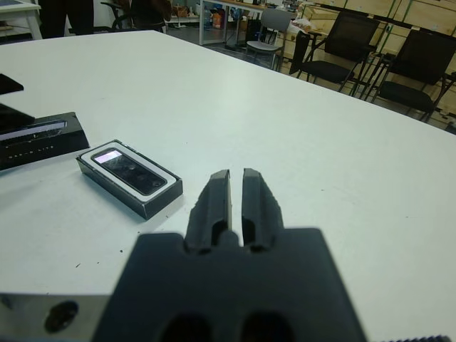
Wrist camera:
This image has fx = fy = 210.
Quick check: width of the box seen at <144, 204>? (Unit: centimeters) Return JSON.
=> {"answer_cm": 5.2}
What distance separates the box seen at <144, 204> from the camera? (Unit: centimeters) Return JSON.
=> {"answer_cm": 19.1}
